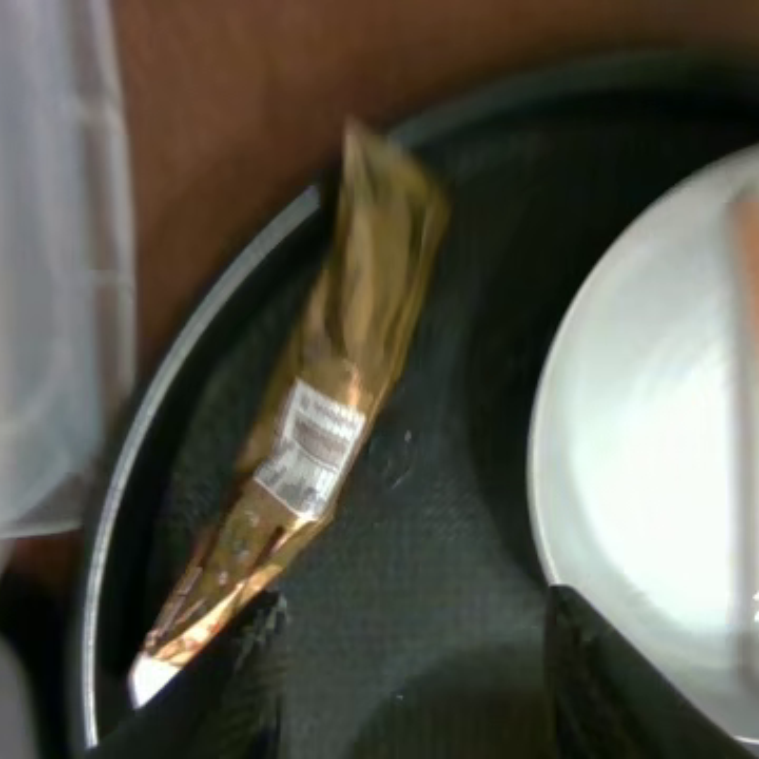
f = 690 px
### How far from the camera would you say the white label at x=321, y=424 is? Answer in meters.
0.177

### How far from the camera would you say the brown-and-gold wrapper at x=340, y=367 is? Answer in meters.
0.178

### Tell me whether the white label at x=321, y=424 is left or right of the end effector.
left

